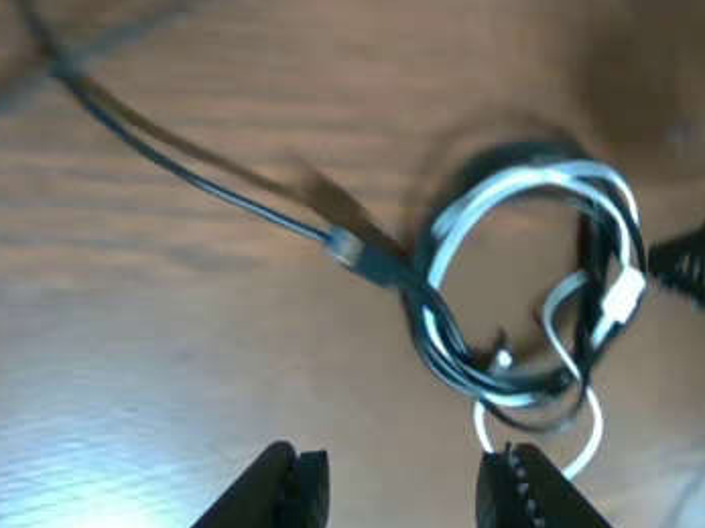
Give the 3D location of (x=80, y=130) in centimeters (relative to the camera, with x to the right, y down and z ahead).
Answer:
(-10.6, -5.2, 26.5)

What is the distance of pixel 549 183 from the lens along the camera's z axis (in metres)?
0.348

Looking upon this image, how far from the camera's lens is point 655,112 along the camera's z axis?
0.405 metres

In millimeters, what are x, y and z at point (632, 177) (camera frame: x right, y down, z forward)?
(175, -54, 397)

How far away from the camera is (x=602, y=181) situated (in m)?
0.360

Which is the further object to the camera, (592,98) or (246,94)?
(592,98)

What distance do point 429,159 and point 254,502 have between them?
27.5 cm

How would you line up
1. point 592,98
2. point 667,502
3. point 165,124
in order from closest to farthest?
point 165,124, point 592,98, point 667,502

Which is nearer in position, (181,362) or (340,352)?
(181,362)

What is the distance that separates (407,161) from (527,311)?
0.362 ft

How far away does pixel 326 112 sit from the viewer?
0.309 m

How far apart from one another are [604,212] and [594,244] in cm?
2.0

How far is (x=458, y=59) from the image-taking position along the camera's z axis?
0.340 meters

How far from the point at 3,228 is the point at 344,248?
0.137 meters

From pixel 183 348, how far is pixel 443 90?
0.589ft

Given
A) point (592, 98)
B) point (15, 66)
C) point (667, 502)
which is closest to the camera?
point (15, 66)

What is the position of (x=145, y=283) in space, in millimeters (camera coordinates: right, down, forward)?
(-84, 8, 277)

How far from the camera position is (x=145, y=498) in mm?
280

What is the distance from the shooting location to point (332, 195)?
31.2 cm

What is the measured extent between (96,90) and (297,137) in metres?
0.085

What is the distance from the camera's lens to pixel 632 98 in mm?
397

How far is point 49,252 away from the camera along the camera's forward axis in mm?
262
